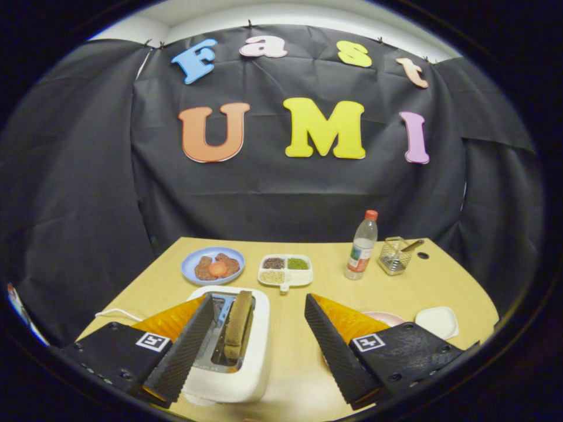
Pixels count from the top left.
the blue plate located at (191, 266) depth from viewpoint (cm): 51.2
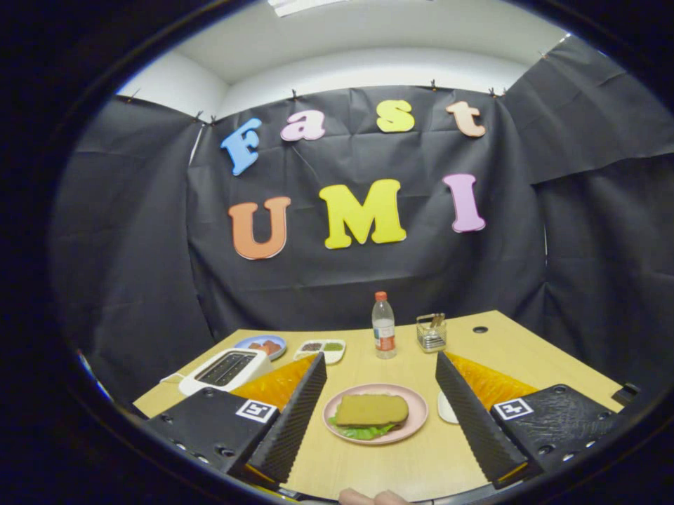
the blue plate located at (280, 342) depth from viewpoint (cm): 71.7
